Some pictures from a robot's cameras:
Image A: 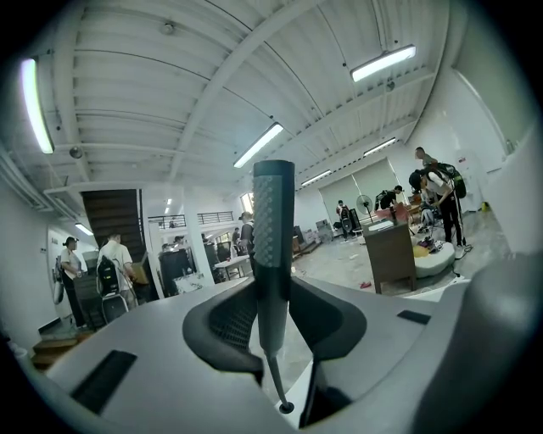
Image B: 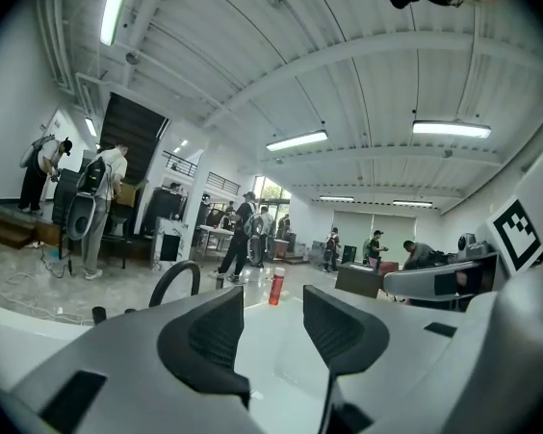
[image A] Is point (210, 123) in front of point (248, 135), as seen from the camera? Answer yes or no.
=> Yes.
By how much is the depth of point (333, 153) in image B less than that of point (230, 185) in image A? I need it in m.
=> 1.13 m.
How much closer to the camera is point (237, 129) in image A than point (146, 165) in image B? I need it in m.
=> 0.73 m.
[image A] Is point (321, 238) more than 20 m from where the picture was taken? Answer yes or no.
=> No.
